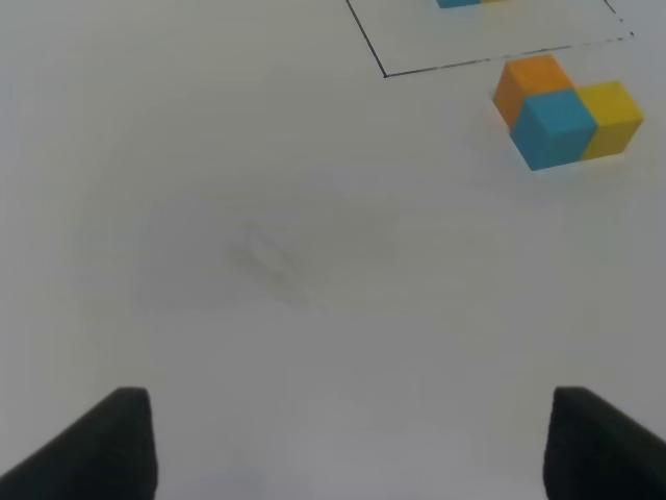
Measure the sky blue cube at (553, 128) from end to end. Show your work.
Real size ~ 6.0 cm
Endpoints: (512, 137), (595, 119)
Size in pixels = sqrt((595 - 512)**2 + (137 - 119)**2) = 85 px
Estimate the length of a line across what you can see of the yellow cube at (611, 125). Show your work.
Real size ~ 5.2 cm
Endpoints: (608, 83), (613, 153)
Size in pixels = sqrt((613 - 608)**2 + (153 - 83)**2) = 70 px
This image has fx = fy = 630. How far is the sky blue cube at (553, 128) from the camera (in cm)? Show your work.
Depth = focal length * real size / size in pixels = 630 * 6.0 / 85 = 44.5 cm
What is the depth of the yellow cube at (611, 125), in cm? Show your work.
Depth = focal length * real size / size in pixels = 630 * 5.2 / 70 = 46.8 cm
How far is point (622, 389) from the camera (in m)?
0.376
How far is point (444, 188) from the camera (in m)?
0.456
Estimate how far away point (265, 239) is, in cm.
42.2
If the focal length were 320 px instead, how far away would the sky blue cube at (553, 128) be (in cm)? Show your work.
Depth = focal length * real size / size in pixels = 320 * 6.0 / 85 = 22.6 cm
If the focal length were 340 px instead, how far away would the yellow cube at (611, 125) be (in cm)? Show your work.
Depth = focal length * real size / size in pixels = 340 * 5.2 / 70 = 25.3 cm
